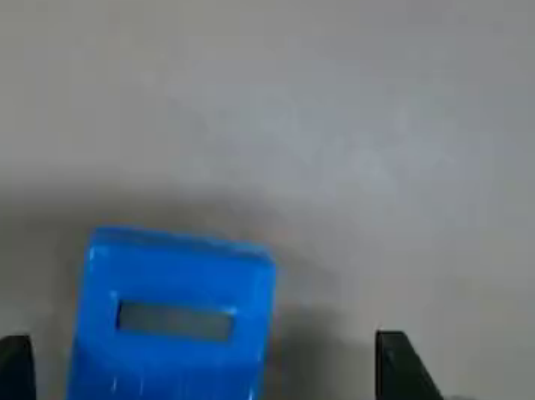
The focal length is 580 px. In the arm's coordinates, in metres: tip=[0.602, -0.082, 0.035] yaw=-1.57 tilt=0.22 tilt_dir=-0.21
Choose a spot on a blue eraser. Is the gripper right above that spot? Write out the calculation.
Blue eraser: at (161, 361)
Going straight down, the gripper lands at: (209, 337)
Offset right in the picture ≈ -0.012 m
Offset up in the picture ≈ -0.004 m
Picture right, in the arm's axes = (cos(yaw), sin(yaw)) = (cos(-1.57), sin(-1.57)) = (0.001, -1.000)
Picture up, in the arm's axes = (-sin(yaw), cos(yaw)) = (1.000, 0.001)
Move = offset right × picture right + offset up × picture up = -0.012 × (0.001, -1.000) + (-0.004) × (1.000, 0.001) = (-0.004, 0.012) m
New position = tip + move = (0.602, -0.082) + (-0.004, 0.012) = (0.598, -0.070) m
Length of the move = √((-0.004)² + 0.012²) = 0.013 m
Lined up (within 0.02 m)? 0.013 < 0.02, so yes
